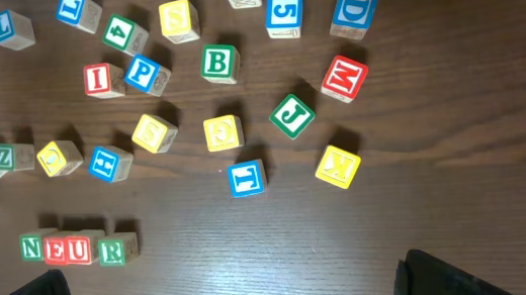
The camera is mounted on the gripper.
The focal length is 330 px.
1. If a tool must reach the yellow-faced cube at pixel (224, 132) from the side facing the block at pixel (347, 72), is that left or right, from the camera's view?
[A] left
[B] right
B
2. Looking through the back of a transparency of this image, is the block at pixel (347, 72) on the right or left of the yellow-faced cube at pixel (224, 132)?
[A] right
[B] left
B
